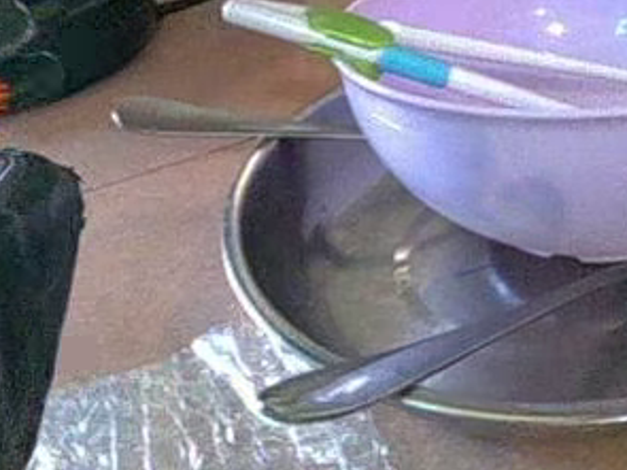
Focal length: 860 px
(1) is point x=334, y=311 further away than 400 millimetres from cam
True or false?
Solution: False.
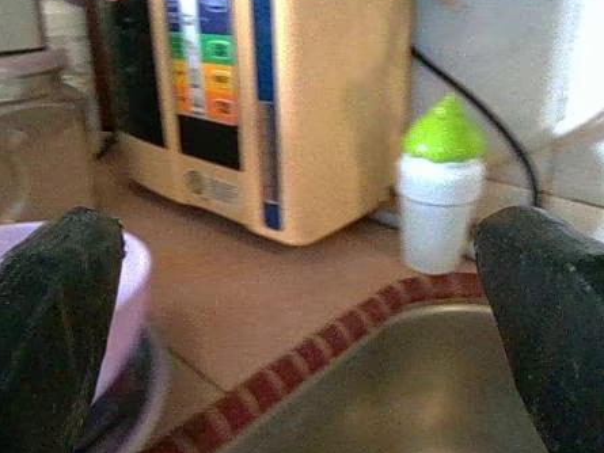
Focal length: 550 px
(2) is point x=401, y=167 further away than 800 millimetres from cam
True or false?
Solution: False.
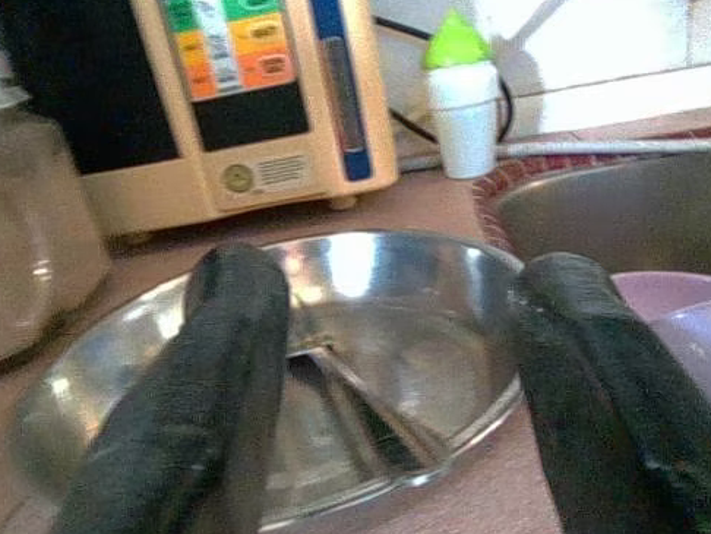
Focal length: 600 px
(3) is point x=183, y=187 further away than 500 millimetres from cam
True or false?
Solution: False.
